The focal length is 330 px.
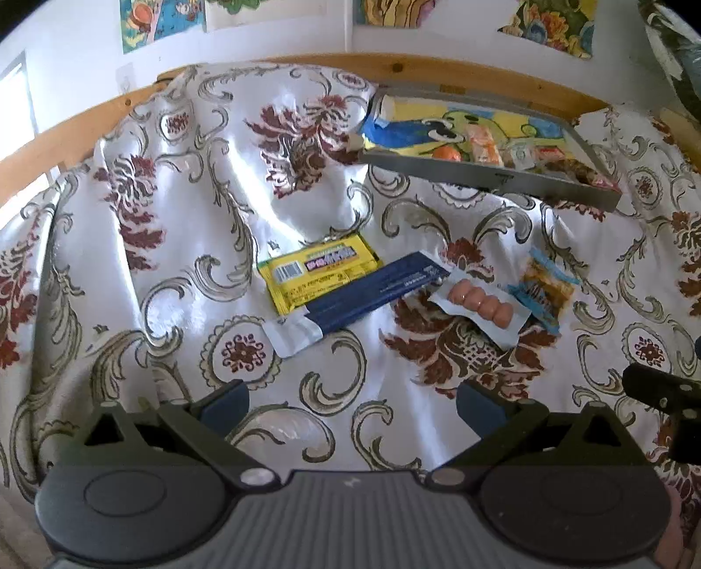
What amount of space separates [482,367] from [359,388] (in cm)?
10.3

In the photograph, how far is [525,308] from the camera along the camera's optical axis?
0.278 metres

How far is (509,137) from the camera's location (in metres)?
0.432

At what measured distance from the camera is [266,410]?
0.659 ft

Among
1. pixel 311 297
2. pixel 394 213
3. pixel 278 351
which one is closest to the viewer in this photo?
pixel 278 351

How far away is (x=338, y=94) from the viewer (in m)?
0.390

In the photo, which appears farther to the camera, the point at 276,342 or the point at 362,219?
the point at 362,219

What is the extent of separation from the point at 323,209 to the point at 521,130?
400mm

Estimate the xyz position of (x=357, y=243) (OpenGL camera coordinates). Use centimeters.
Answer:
(0.4, 5.9, -31.6)

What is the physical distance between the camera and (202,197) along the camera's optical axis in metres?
0.304

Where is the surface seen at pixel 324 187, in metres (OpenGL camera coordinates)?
(-0.031, 0.122, -0.325)

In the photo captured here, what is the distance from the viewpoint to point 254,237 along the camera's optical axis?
285mm

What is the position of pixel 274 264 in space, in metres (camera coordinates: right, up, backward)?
(-0.071, 0.035, -0.284)

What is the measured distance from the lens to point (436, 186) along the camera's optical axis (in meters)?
0.298

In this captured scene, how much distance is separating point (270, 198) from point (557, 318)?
0.318 m

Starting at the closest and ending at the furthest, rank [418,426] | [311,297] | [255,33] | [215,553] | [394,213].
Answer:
[215,553] < [418,426] < [311,297] < [394,213] < [255,33]

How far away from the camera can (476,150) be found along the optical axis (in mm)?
346

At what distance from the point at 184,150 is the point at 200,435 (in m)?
0.361

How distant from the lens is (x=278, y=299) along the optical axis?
0.273m

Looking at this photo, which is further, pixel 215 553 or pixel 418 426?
pixel 418 426

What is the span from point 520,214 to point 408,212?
115 mm

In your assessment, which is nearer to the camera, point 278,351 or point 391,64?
point 278,351

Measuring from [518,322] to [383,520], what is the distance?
0.269 m
